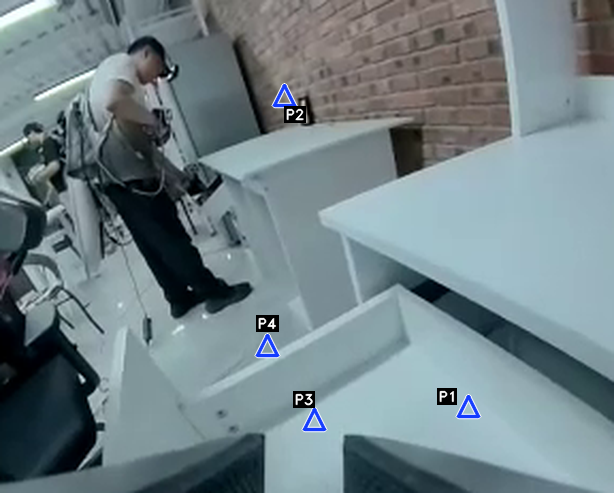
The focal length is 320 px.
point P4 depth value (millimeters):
1354
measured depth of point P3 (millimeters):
347
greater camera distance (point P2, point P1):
point P2
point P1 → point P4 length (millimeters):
1127
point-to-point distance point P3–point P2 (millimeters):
1853
